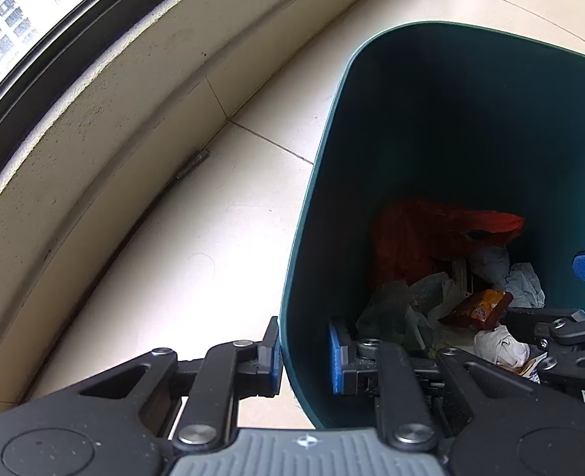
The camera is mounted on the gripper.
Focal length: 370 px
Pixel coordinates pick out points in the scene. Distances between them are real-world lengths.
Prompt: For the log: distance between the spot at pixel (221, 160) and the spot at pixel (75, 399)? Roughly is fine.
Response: approx. 18 inches

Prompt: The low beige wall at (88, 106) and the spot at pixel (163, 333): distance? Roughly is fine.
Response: approx. 11 inches

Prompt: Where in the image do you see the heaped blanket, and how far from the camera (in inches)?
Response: The camera can't see the heaped blanket from here.

